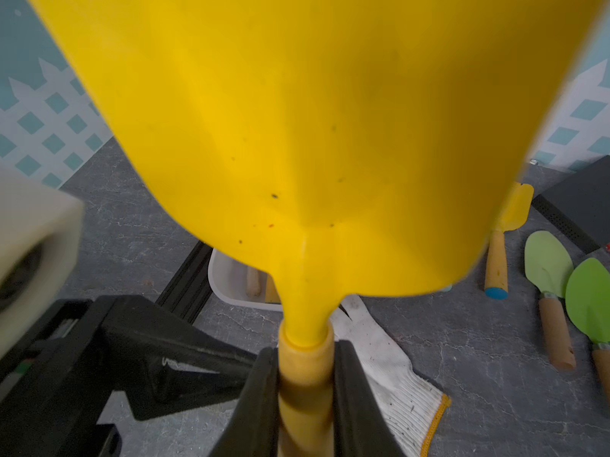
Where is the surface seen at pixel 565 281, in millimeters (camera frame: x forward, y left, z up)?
(377, -380, -72)

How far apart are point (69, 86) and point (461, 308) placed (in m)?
0.824

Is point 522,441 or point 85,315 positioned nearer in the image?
point 85,315

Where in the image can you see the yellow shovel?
(300, 138)

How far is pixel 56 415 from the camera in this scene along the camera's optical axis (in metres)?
0.088

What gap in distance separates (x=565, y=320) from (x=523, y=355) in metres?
0.068

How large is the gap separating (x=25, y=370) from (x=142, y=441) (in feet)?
1.030

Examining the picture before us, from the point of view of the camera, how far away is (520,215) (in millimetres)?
415

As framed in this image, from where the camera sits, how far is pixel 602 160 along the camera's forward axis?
0.439m

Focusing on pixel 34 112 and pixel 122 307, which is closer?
pixel 122 307

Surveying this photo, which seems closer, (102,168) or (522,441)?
(522,441)

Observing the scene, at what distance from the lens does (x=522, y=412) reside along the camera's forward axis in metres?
0.310

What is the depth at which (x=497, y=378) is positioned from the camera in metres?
0.327

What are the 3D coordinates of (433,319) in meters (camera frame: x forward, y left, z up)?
(0.362, -0.180, -0.118)

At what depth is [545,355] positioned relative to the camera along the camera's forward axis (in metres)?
0.336

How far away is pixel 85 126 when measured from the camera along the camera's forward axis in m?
0.575

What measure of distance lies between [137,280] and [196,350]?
36.3 cm

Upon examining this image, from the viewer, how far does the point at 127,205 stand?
48.7 centimetres
